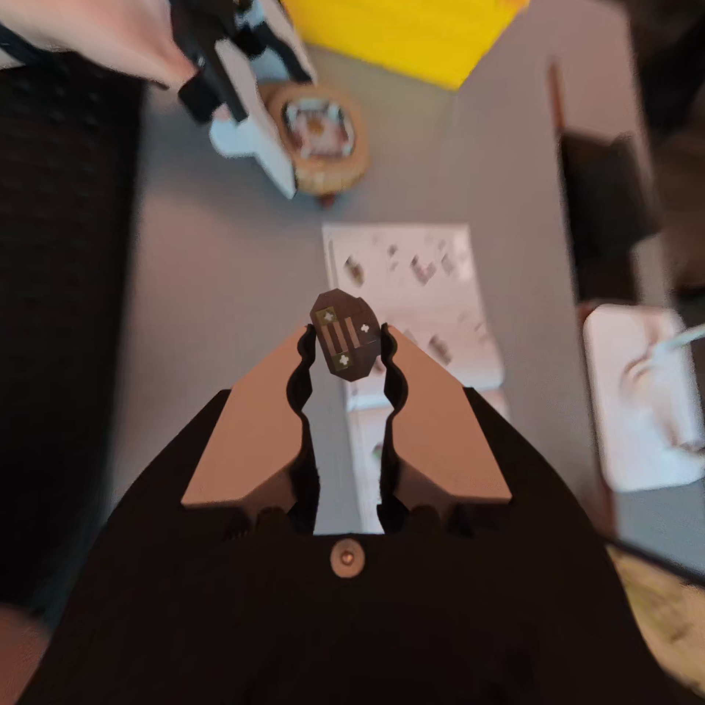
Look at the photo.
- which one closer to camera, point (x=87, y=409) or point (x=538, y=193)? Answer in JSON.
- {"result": "point (x=87, y=409)"}
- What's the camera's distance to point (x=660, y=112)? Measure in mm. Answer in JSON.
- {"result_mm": 1555}
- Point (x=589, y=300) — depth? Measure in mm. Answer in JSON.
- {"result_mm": 389}
